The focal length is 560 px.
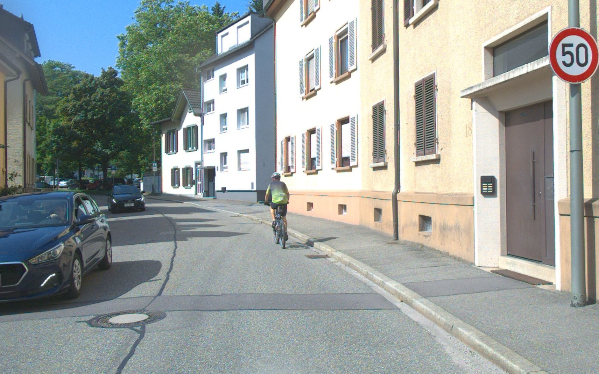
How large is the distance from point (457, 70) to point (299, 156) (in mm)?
13759

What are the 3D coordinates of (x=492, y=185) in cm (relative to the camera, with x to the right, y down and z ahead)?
(309, -2, 907)

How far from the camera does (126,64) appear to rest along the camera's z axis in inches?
2419

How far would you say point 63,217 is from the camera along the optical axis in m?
9.33

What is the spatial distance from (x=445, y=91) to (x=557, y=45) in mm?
4487

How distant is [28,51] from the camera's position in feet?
94.7

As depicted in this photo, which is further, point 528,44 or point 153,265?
point 153,265

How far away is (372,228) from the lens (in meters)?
15.6

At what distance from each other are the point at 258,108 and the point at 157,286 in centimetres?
3067

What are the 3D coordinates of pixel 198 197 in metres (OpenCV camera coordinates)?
(-8.19, 0.83, 45.91)

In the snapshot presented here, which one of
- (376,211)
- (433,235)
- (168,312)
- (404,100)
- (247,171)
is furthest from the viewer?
(247,171)

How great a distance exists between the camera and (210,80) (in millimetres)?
44399

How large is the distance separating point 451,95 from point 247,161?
30127mm

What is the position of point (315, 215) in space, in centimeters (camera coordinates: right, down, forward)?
(62, 103, 2131)

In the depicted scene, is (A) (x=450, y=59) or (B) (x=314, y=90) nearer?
(A) (x=450, y=59)

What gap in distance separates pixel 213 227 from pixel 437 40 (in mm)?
10705

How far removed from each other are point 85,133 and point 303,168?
5116 cm

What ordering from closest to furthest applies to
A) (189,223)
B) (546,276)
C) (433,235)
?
(546,276) < (433,235) < (189,223)

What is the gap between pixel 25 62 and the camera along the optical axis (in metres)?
25.4

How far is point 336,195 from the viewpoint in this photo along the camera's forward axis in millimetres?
19099

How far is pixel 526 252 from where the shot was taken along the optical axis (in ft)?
28.1

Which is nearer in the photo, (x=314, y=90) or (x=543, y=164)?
(x=543, y=164)

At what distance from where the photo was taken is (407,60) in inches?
506
